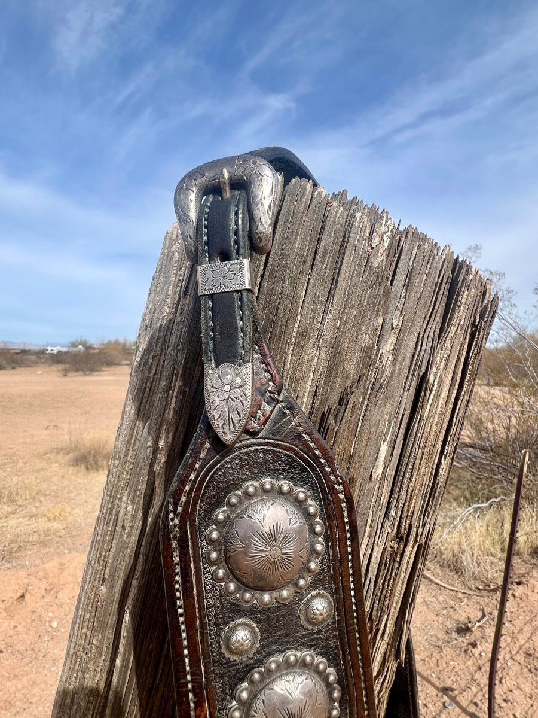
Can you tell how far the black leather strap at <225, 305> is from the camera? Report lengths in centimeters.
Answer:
23.3 centimeters
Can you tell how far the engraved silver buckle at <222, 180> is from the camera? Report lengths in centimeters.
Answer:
24.3 centimeters
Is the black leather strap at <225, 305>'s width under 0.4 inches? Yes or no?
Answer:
no
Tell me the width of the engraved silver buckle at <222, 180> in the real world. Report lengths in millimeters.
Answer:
43 millimeters
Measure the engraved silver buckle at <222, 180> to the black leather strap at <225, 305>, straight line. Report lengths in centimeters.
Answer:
5.1 centimeters
